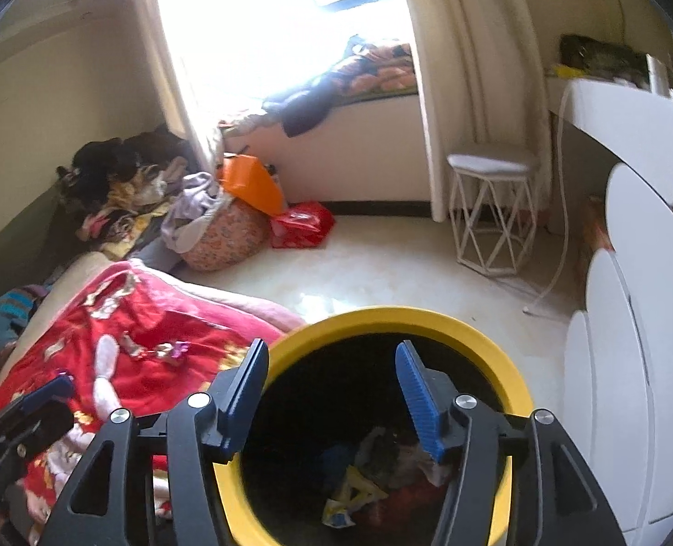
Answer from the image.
What's the z-distance of the surface at column 349, row 505 from the camera, in centimeters? Answer in a sentence.
Answer:
Its depth is about 27cm.
What's the z-distance of the surface at column 395, row 141 from the camera, in centimeters? Answer in a sentence.
Answer:
Its depth is about 124cm.
What's the z-distance of the surface at column 303, row 390 from the camera, in centimeters? Answer in a sentence.
Answer:
Its depth is about 29cm.
What's the z-distance of the surface at column 252, row 154 from the camera, in centimeters? Answer in a sentence.
Answer:
Its depth is about 165cm.
What's the z-distance of the surface at column 199, row 109 from the camera, in centimeters? Answer in a sentence.
Answer:
Its depth is about 149cm.
